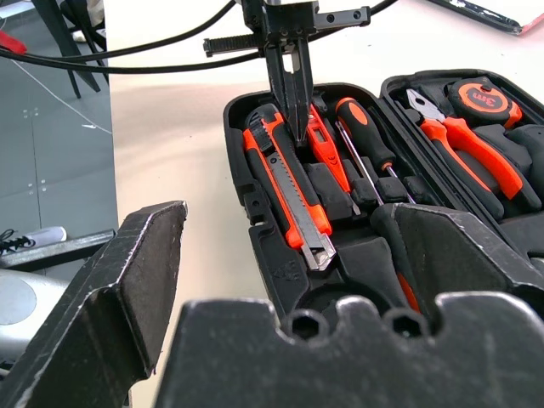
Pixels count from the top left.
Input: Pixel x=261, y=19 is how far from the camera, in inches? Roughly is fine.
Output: 9
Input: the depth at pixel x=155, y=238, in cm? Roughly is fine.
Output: 7
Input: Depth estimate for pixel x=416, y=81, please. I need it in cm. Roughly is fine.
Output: 32
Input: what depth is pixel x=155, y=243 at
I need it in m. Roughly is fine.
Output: 0.07
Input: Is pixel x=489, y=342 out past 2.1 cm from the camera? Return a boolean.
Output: true
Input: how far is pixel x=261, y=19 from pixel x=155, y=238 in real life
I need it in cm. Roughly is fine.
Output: 19
